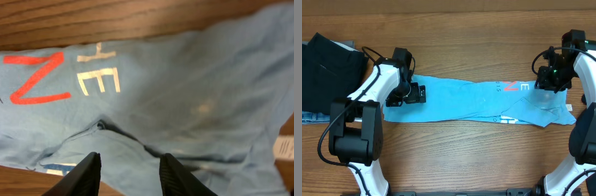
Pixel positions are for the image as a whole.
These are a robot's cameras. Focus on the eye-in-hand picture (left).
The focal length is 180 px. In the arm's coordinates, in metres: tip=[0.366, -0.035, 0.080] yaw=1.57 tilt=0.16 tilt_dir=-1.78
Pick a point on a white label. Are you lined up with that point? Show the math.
White label: at (285, 148)
Where the gripper would land: (141, 109)
Error right in the image ≈ 0.136 m
Error up in the image ≈ -0.041 m
Image right, in the arm's axes = (cos(yaw), sin(yaw)) = (cos(1.57), sin(1.57)) = (0.001, 1.000)
Image up, in the arm's axes = (-sin(yaw), cos(yaw)) = (-1.000, 0.001)
Move = error right · image right + error up · image up = 0.136 · (0.001, 1.000) + (-0.041) · (-1.000, 0.001) = (0.041, 0.136) m
New position = tip + move = (0.366, -0.035) + (0.041, 0.136) = (0.407, 0.101) m
Length of the move = √(0.041² + 0.136²) = 0.142 m
Lined up (within 0.02 m)? 0.142 ≥ 0.02, so no
